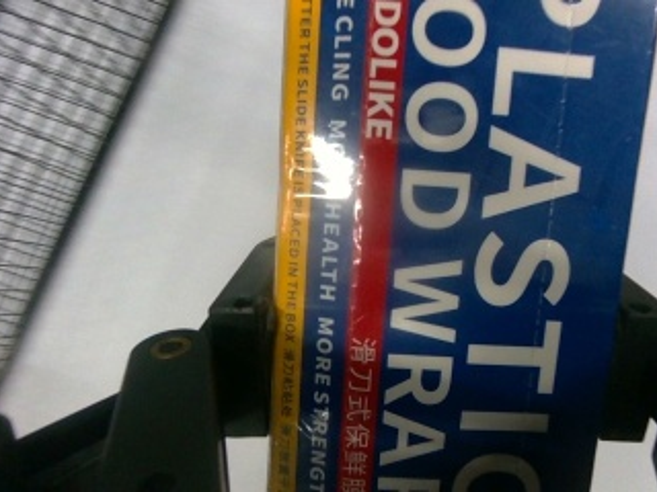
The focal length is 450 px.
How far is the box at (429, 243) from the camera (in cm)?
6.4
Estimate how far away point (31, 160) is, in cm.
25.6
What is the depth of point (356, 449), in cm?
6.6
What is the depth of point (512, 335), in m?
0.064
